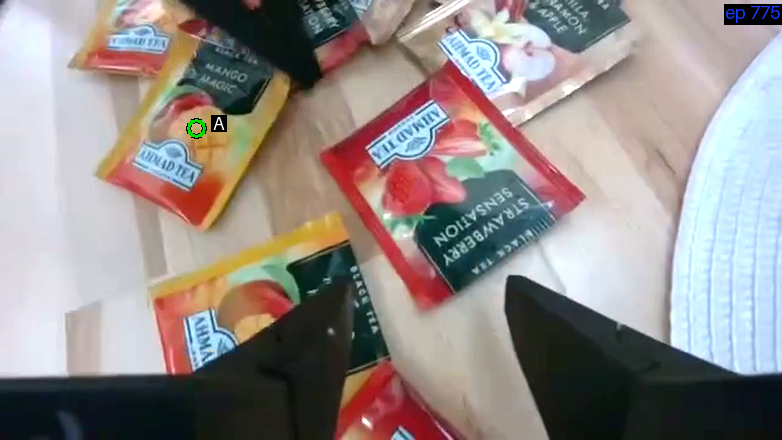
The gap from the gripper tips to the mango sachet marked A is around 4.7 in.
